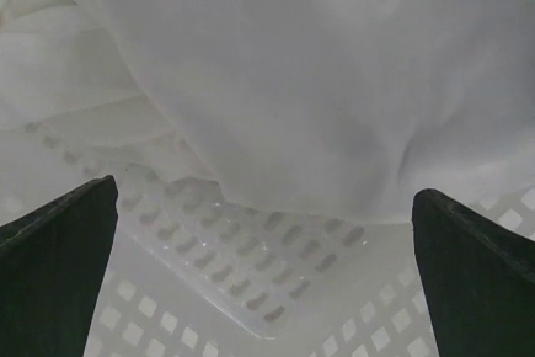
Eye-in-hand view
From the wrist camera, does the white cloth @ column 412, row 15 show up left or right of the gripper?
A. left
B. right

B

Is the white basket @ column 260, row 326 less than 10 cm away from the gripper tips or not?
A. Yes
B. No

A

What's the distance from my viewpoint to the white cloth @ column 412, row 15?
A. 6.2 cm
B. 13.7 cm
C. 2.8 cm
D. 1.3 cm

B

